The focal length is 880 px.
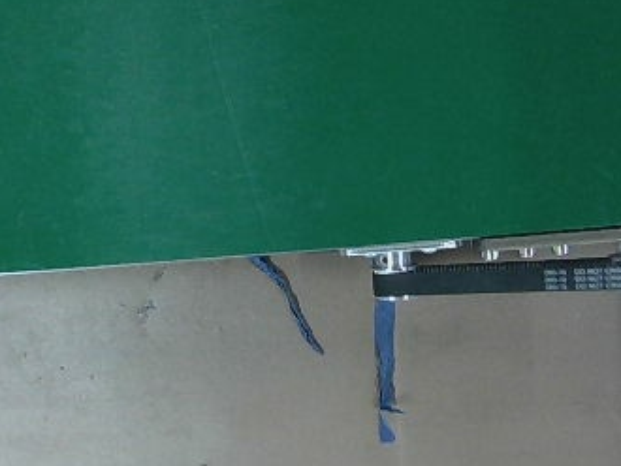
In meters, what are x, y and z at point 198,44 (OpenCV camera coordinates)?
(-0.045, -0.076, 0.352)

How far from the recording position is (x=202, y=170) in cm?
35.4

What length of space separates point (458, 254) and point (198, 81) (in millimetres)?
130

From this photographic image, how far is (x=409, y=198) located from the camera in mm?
353

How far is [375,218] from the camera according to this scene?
35.3cm

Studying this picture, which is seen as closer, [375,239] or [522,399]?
[375,239]

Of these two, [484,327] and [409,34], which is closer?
[409,34]

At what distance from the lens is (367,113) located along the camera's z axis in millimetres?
353

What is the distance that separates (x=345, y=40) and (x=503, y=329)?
16.7 cm

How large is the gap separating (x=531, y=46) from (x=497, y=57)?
0.54 inches

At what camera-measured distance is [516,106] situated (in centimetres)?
35.2

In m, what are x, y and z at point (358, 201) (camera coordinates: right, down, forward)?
(0.019, -0.012, 0.353)

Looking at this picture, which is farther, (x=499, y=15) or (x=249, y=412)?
(x=249, y=412)

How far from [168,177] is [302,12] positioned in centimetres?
8.5

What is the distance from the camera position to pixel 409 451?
1.426 feet

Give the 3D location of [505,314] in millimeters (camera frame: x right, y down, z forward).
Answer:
(94, 40, 429)

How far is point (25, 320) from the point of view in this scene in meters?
0.431

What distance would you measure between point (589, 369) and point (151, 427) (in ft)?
0.714

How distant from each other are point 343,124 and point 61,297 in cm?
17.5

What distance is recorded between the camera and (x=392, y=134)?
353 millimetres

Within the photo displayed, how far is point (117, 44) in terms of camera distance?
1.154 ft
